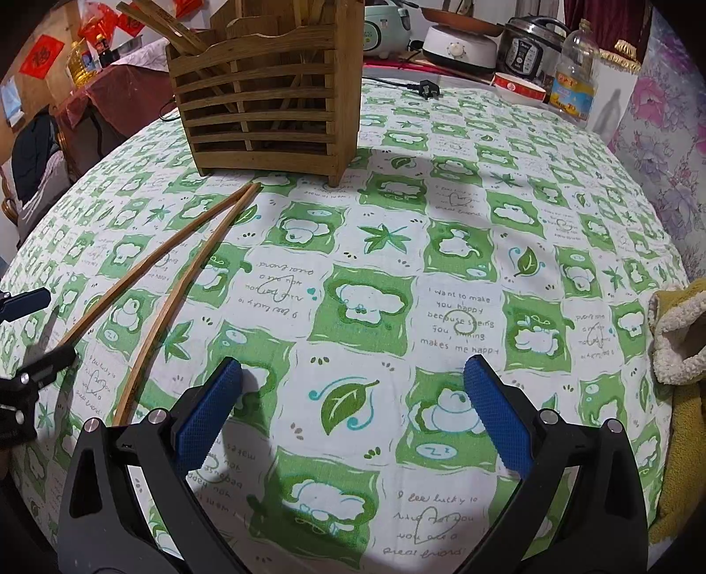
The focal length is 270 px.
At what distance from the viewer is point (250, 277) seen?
0.140 metres

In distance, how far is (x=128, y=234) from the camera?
0.166 m

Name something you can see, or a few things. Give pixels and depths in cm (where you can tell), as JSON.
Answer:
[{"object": "holder", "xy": [265, 97], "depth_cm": 14.3}, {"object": "yellow fleecy cloth", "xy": [675, 353]}]

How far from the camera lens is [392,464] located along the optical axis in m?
0.086

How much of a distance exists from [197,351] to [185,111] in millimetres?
192

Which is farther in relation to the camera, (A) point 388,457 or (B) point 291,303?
(B) point 291,303

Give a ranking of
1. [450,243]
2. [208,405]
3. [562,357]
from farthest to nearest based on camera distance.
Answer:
[450,243], [562,357], [208,405]

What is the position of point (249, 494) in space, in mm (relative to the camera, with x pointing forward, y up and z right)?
(77, -83, -41)

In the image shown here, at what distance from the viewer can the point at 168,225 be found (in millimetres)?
169

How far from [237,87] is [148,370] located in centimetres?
18.5

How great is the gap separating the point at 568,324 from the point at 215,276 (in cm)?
20.2

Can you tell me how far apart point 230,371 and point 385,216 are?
124 mm

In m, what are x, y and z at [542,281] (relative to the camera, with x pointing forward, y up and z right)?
(0.134, 0.001, 0.112)

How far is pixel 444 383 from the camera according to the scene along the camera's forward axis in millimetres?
104

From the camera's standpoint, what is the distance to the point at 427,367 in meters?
0.109

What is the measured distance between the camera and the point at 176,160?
0.234 meters

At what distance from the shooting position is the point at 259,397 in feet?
0.336

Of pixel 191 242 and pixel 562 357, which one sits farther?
pixel 191 242
